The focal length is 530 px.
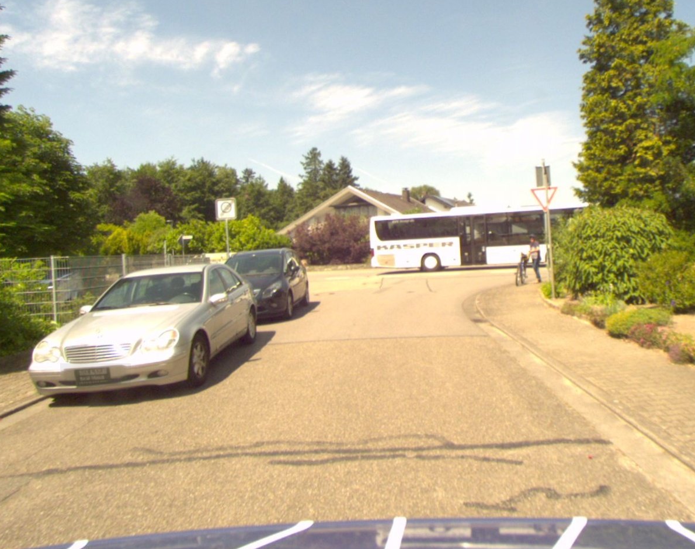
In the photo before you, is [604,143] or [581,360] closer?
[581,360]

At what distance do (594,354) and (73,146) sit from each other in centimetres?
2958

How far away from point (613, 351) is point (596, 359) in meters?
0.48

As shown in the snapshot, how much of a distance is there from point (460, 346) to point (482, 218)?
62.1ft

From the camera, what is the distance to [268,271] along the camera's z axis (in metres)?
14.9

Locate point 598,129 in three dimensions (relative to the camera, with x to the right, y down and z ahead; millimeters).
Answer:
(8120, -4636, 16063)

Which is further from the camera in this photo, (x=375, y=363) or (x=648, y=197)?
(x=648, y=197)

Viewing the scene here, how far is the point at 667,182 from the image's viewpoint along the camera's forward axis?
586 inches

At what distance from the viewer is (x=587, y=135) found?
17451 mm

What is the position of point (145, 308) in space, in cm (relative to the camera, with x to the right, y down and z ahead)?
(-293, 48, 827)

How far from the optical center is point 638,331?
23.2 ft

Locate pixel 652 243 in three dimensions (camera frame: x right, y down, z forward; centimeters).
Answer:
(590, -59, 963)

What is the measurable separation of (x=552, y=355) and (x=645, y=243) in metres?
4.07

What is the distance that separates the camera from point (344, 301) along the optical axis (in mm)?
16590

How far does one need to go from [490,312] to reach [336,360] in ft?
17.5

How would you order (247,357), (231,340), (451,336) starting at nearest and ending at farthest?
(231,340), (247,357), (451,336)

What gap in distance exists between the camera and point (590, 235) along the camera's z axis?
10099 mm

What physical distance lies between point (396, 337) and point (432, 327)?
1352 mm

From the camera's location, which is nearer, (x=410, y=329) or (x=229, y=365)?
(x=229, y=365)

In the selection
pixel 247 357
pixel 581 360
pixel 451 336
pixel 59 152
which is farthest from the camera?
pixel 59 152

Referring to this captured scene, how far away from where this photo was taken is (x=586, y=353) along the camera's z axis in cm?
733

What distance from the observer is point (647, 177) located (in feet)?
49.6

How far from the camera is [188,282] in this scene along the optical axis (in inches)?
302
